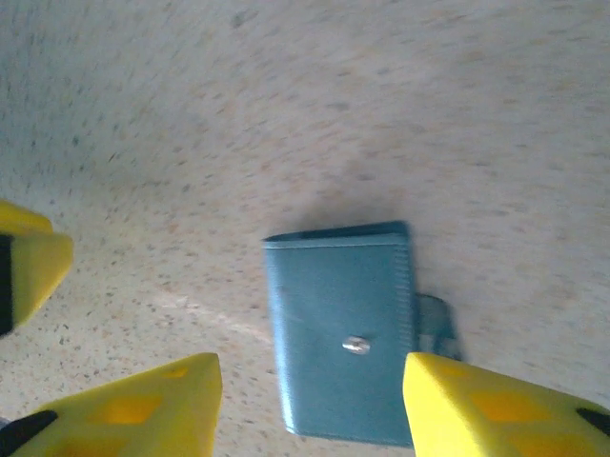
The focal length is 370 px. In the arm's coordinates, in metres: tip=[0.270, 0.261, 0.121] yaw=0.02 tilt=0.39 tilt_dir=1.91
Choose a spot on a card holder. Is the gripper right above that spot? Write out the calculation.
Card holder: at (344, 333)
Where the gripper would land: (333, 288)
Error right in the image ~ 0.005 m
Error up in the image ~ -0.022 m
Image right, in the arm's axes = (cos(yaw), sin(yaw)) = (cos(0.02), sin(0.02)) = (1.000, 0.020)
Image up, in the arm's axes = (-sin(yaw), cos(yaw)) = (-0.020, 1.000)
Move = error right * image right + error up * image up = 0.005 * (1.000, 0.020) + (-0.022) * (-0.020, 1.000) = (0.005, -0.022) m
New position = tip + move = (0.270, 0.261) + (0.005, -0.022) = (0.275, 0.239) m
Distance to move = sqrt(0.005**2 + (-0.022)**2) = 0.023 m
Lined up (within 0.02 m)? 0.023 >= 0.02, so no
